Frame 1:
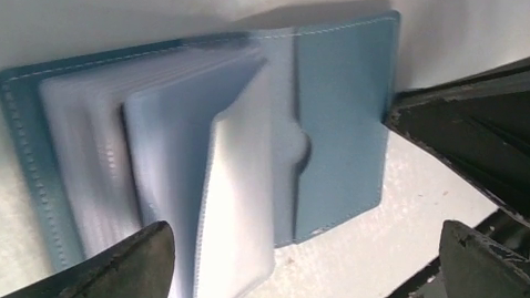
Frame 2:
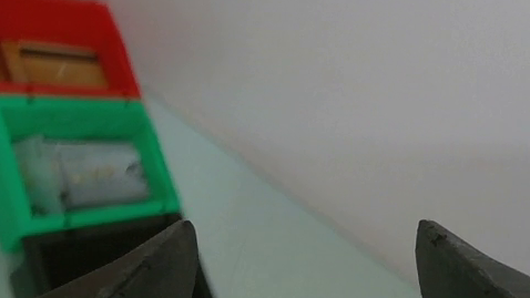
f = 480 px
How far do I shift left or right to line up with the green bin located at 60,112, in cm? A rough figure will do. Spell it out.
Left by twenty-two centimetres.
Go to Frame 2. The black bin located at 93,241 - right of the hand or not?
Nope.
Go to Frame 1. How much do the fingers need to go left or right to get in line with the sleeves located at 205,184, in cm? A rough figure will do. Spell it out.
Left by three centimetres.
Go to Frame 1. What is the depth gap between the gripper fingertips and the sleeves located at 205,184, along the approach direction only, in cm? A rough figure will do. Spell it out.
Two centimetres.
